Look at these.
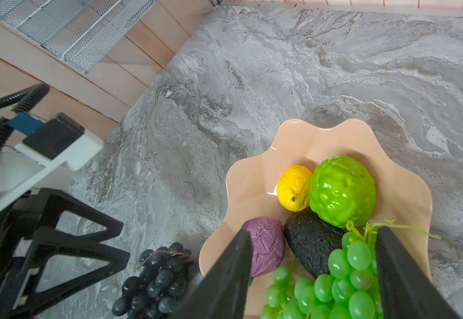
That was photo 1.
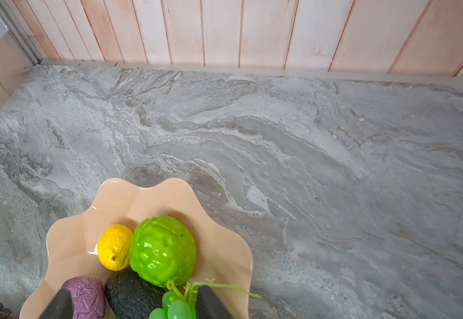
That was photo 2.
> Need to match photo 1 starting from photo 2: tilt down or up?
Down.
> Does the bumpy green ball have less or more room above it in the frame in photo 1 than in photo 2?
Less.
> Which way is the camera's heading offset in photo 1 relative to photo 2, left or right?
Left.
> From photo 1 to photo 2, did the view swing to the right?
Yes.
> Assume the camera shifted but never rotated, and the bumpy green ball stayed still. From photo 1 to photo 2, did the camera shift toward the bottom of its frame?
No.
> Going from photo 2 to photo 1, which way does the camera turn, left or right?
Left.
